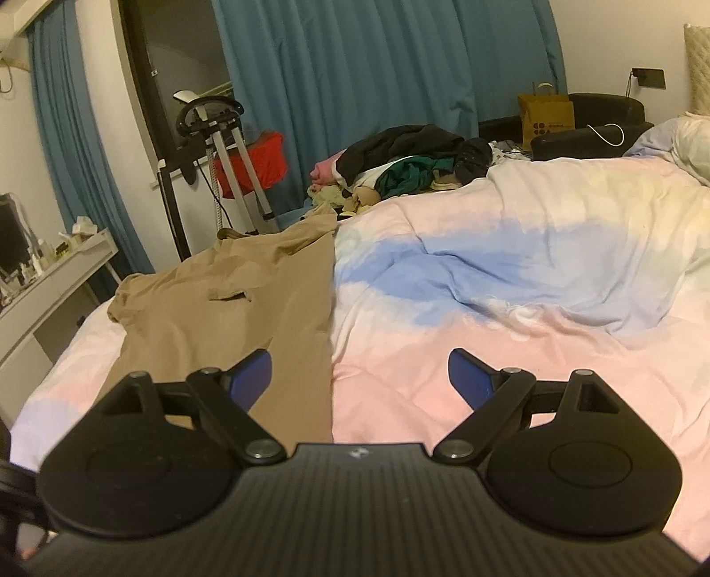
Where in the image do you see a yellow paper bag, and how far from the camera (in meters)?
(546,118), 1.225 meters

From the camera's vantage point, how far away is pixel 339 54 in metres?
1.245

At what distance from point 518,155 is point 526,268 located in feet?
3.587

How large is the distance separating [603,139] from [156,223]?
2.146m

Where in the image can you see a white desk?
[58, 275]

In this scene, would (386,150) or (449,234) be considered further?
(386,150)

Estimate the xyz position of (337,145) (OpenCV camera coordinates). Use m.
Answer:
(-0.108, -0.629, 1.474)

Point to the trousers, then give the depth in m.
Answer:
(249,284), 0.507 m

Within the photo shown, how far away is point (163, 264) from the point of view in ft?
5.532

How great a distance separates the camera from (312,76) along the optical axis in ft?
4.201

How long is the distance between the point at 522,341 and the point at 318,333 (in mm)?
221

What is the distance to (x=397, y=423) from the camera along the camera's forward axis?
0.773ft

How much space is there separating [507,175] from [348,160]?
73.8cm

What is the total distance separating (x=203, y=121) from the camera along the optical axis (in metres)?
0.937

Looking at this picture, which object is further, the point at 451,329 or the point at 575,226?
the point at 575,226

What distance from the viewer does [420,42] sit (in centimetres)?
124.2

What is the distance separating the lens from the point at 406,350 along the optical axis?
1.008ft

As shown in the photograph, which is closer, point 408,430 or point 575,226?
point 408,430

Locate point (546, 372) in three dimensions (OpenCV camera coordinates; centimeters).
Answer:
(16.9, 8.5, 25.7)

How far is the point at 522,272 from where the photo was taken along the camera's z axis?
38.1cm

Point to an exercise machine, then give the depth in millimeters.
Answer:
[213, 132], 975 millimeters
